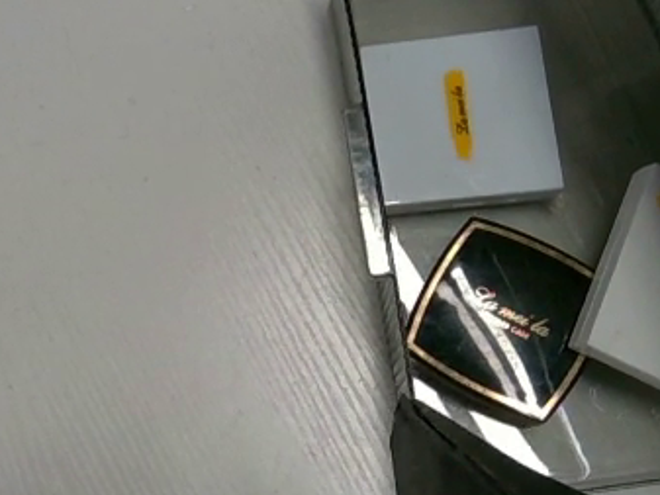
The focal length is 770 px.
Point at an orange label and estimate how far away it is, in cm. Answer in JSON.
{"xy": [455, 81], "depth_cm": 32.4}
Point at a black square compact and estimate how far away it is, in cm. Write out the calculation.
Location: (494, 319)
Endpoints: (427, 281), (583, 359)
Apparent span = sqrt((583 - 427)^2 + (359 - 281)^2) = 174 px
Physical span: about 6.5 cm
Depth = focal length * physical span / apparent span = 770 * 6.5 / 174 = 28.8 cm
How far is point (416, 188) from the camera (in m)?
0.317
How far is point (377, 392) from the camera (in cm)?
31.6
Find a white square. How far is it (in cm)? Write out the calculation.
Location: (516, 163)
Endpoints: (373, 133), (552, 108)
Apparent span = sqrt((552 - 373)^2 + (133 - 108)^2) = 181 px
Physical span: about 7.4 cm
Depth = focal length * physical span / apparent span = 770 * 7.4 / 181 = 31.5 cm
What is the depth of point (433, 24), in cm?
35.1
